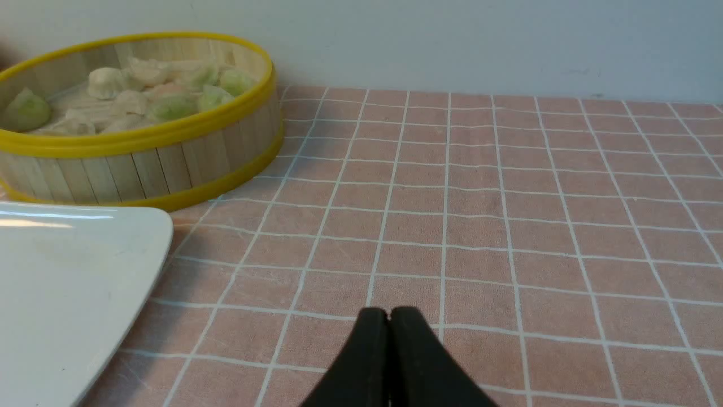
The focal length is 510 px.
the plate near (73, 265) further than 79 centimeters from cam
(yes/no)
No.
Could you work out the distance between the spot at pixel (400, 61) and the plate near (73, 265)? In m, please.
0.399 meters
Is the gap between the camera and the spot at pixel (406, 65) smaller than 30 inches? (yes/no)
Yes.
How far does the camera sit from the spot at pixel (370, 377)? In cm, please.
That's 8.4 centimeters.
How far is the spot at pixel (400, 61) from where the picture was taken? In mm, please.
It's roughly 596 millimeters from the lens.
